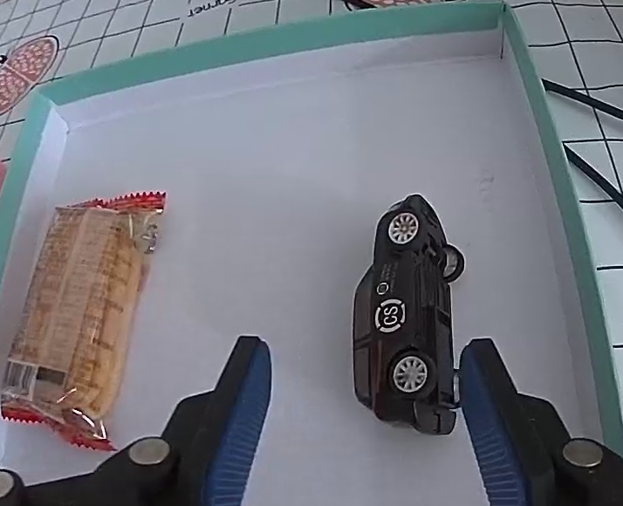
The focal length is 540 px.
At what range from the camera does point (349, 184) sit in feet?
0.680

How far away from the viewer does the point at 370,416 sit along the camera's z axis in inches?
6.63

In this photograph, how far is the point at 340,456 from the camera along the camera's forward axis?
0.542 feet

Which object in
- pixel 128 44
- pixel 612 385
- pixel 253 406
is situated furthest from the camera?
pixel 128 44

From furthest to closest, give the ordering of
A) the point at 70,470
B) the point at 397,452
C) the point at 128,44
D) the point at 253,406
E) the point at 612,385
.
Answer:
the point at 128,44
the point at 70,470
the point at 397,452
the point at 612,385
the point at 253,406

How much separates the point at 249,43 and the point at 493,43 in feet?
0.353

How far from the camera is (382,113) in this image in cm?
21.8

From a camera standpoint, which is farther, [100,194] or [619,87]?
[100,194]

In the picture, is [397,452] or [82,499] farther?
[397,452]

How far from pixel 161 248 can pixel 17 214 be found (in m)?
0.078

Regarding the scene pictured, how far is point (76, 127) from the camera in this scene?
0.849 feet

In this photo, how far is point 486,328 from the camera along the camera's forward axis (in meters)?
0.172

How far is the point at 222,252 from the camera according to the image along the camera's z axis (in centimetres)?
20.7

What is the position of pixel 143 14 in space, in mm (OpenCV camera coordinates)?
(-109, -147, 303)

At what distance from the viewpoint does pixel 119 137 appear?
0.248 meters

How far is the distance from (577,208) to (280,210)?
0.362 feet

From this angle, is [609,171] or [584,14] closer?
[609,171]

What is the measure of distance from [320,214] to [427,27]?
93 millimetres

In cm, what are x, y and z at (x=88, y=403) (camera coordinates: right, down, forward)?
(-8.0, 5.4, 17.5)

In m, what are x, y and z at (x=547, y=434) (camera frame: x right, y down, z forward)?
(0.038, 0.031, 0.079)

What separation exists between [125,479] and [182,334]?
0.124 m

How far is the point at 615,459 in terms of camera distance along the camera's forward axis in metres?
0.070

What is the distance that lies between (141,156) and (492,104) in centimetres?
15.8
